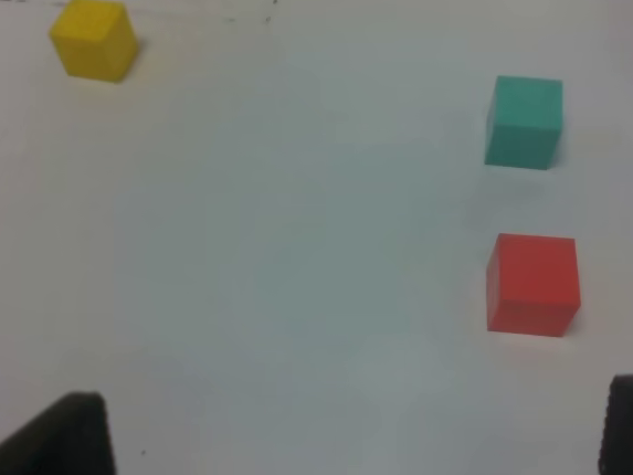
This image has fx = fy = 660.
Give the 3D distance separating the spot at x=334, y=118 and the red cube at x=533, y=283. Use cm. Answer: About 17.9 cm
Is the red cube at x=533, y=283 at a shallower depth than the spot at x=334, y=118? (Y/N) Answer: Y
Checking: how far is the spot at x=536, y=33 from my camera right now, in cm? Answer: About 48.4 cm
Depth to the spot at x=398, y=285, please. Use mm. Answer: About 369 mm
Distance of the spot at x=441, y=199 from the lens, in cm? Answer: About 40.3 cm
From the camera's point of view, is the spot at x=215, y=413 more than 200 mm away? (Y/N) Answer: Y
